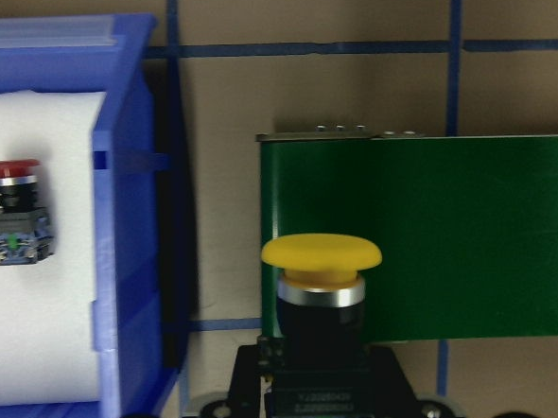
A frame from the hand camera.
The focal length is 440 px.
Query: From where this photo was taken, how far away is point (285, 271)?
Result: 6.2 inches
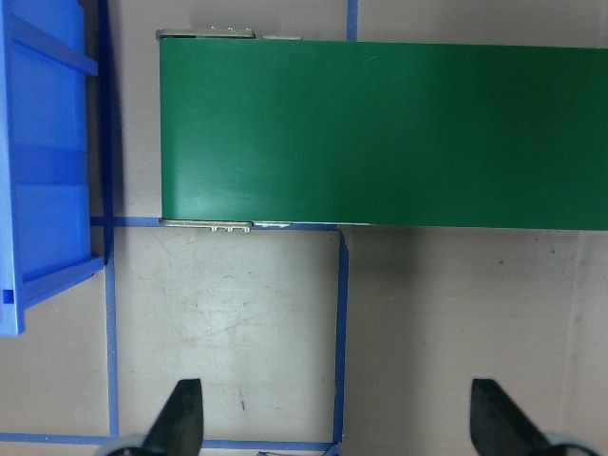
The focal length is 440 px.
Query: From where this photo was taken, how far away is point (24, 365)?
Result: 18.4 inches
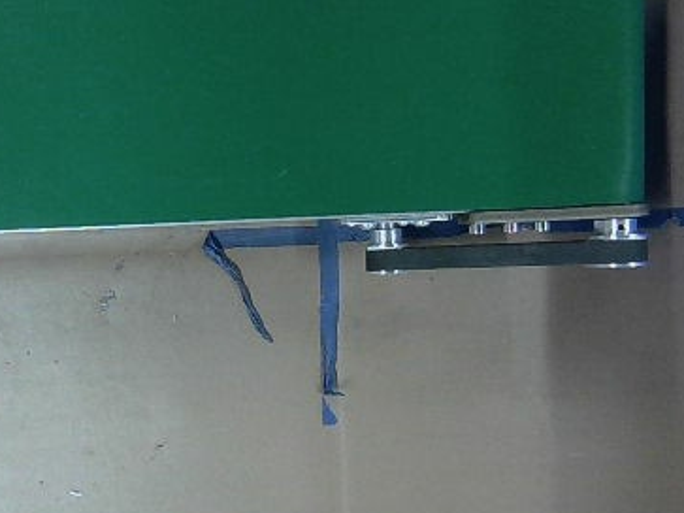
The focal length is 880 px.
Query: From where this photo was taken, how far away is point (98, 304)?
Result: 17.9 inches
